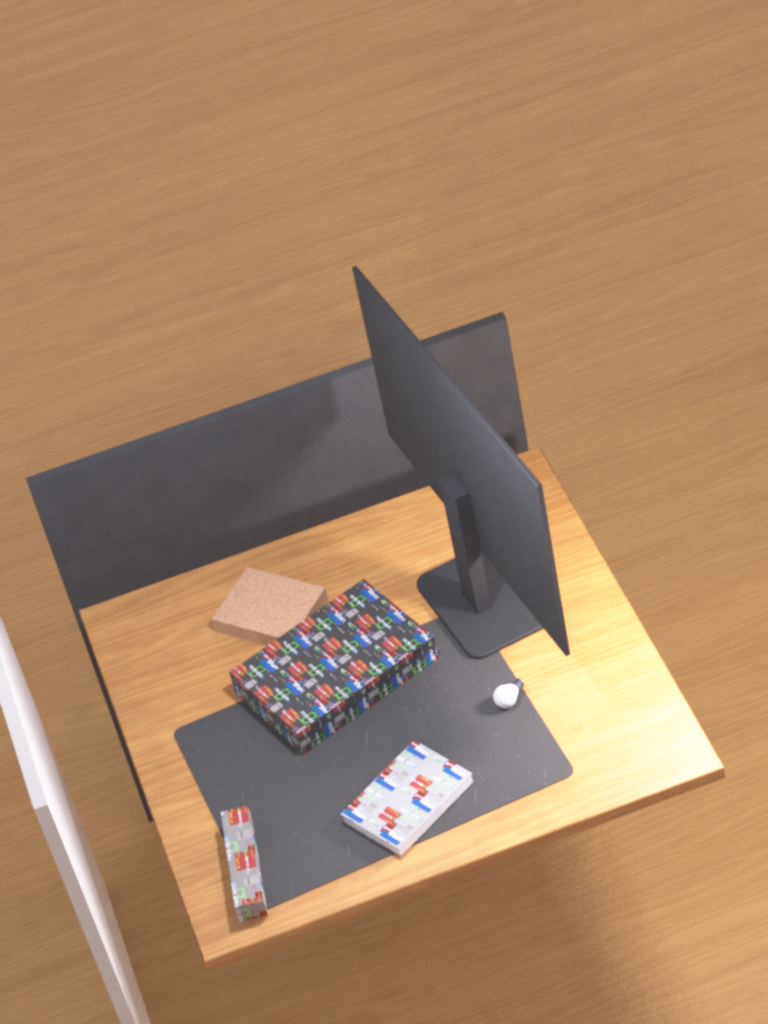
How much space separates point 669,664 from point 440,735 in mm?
1089

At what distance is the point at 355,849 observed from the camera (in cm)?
409.3

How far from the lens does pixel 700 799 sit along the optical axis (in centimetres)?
496.6

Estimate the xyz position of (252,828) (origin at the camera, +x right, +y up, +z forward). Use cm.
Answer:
(-20.2, -48.7, 412.0)

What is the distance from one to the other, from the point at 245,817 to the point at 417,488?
885mm

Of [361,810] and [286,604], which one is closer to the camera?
[361,810]

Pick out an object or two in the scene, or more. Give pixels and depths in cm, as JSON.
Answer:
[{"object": "monitor", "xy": [475, 493], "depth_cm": 416.7}, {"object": "book", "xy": [407, 798], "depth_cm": 412.1}]

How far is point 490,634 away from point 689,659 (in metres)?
0.966

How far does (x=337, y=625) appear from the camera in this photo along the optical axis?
14.274ft

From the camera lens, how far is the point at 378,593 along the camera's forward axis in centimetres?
438.6

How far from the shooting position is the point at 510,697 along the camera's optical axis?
166.09 inches

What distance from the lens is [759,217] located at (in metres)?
6.096

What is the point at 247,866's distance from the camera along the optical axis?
4053 millimetres

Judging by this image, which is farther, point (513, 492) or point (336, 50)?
point (336, 50)

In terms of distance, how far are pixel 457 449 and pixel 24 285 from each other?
244.3 cm

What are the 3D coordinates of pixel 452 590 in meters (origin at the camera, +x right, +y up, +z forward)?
(0.113, -0.130, 4.425)

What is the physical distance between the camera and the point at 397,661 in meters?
4.275

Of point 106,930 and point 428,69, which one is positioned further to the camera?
point 428,69
